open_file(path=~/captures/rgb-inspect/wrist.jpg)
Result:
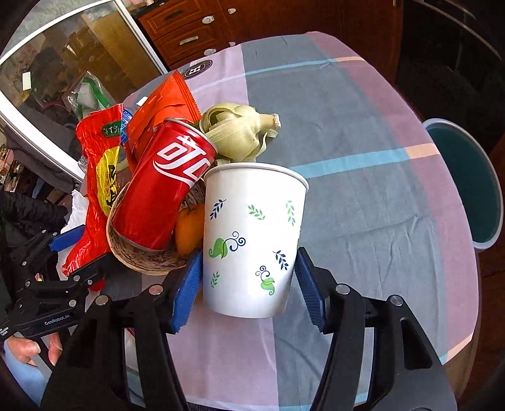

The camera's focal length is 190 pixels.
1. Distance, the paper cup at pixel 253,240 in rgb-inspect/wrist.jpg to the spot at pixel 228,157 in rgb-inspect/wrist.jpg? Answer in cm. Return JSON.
{"estimate_cm": 9.2}
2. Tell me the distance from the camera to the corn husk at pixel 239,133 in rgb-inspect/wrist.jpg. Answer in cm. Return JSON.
{"estimate_cm": 14.8}
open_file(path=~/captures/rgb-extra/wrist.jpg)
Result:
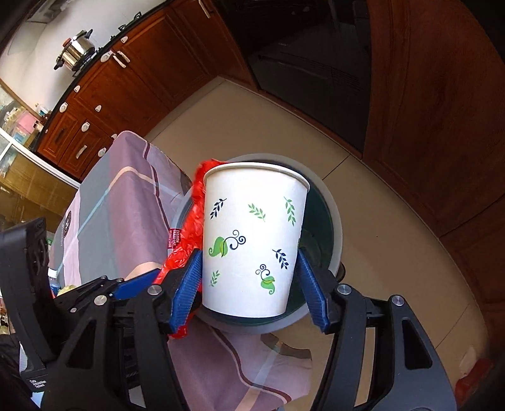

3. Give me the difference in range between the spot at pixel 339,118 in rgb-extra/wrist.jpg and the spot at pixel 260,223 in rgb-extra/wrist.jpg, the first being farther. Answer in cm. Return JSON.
{"estimate_cm": 41.7}
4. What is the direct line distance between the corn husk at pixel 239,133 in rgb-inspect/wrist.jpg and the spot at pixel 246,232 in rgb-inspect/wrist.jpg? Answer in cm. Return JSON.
{"estimate_cm": 8.8}
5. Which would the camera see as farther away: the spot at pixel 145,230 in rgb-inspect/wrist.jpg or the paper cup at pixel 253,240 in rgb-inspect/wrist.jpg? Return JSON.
{"estimate": "spot at pixel 145,230 in rgb-inspect/wrist.jpg"}
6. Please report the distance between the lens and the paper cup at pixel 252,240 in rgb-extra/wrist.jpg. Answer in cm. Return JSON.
{"estimate_cm": 9.5}
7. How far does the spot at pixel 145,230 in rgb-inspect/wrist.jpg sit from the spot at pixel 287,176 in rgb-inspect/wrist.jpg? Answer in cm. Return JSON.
{"estimate_cm": 10.0}
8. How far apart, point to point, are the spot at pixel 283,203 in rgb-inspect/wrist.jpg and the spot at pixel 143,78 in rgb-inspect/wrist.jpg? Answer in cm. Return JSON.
{"estimate_cm": 116.4}
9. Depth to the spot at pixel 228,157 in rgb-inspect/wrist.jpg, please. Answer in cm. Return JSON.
{"estimate_cm": 16.4}
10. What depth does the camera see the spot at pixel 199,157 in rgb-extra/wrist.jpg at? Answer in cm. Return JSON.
{"estimate_cm": 96.3}
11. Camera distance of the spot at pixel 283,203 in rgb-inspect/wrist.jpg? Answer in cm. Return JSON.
{"estimate_cm": 10.0}
